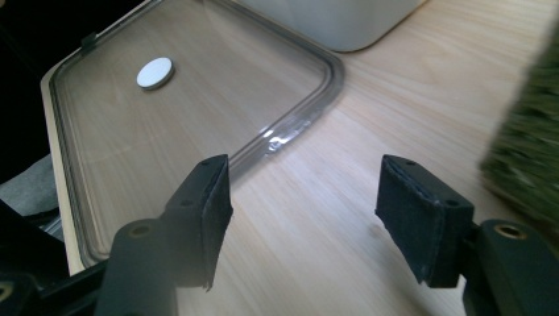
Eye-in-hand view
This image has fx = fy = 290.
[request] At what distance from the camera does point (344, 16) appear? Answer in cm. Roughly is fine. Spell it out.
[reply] Seventeen centimetres.
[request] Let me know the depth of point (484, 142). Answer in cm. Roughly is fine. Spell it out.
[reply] Thirteen centimetres.
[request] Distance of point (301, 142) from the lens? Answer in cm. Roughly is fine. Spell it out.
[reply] Seventeen centimetres.
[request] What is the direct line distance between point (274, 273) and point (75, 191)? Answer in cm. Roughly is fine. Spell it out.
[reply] Sixteen centimetres.
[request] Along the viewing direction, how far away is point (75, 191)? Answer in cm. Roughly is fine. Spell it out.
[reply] Twenty-one centimetres.
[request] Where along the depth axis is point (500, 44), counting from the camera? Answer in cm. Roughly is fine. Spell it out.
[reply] Sixteen centimetres.
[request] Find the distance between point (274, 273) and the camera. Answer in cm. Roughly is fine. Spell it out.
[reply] Thirteen centimetres.
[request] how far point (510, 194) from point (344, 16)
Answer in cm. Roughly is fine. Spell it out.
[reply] Twelve centimetres.
